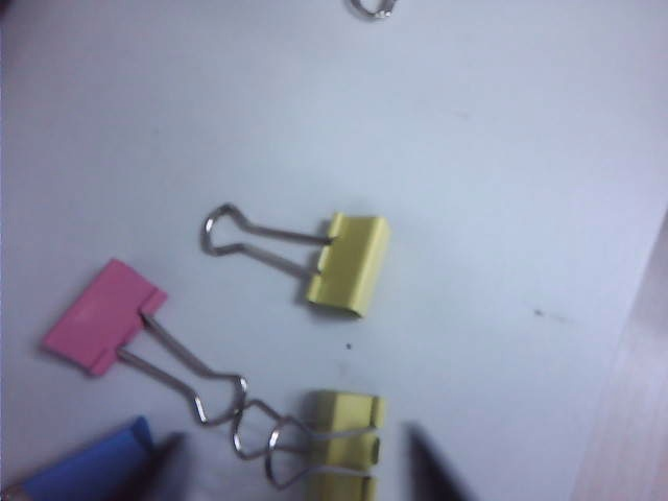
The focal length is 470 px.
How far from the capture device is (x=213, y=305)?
126 mm

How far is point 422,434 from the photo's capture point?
0.121 meters

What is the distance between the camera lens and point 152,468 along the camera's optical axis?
8.4 cm

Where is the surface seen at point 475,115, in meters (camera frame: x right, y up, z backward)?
(0.040, 0.041, -0.143)

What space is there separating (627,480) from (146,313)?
178 millimetres

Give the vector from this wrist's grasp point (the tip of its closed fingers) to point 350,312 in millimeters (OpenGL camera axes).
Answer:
(11, 22, -32)

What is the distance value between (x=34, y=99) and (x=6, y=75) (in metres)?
0.012

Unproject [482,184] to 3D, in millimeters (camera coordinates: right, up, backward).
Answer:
(41, 20, -138)

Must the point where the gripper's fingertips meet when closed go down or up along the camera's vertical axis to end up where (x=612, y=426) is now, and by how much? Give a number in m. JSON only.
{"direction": "down", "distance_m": 0.028}

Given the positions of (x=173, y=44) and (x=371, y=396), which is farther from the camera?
(x=173, y=44)

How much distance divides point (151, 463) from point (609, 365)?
11.4 centimetres

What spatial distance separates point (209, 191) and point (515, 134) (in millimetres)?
91

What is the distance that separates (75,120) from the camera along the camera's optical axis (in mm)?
136

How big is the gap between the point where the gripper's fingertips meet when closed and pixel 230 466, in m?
0.032

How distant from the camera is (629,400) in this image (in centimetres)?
18.2

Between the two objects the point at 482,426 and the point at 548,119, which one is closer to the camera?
the point at 482,426

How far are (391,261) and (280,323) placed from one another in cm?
3.5

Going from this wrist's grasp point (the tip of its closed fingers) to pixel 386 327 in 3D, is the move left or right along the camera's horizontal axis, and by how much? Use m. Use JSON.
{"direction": "right", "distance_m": 0.021}

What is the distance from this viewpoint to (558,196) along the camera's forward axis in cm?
13.9

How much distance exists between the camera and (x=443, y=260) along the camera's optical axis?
0.132 meters

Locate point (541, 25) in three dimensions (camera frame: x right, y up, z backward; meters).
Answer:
(0.063, 0.072, -0.152)

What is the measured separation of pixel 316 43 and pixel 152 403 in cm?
11.3

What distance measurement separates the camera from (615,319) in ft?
0.429

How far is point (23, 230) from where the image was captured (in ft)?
0.418

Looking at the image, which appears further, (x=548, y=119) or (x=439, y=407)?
(x=548, y=119)
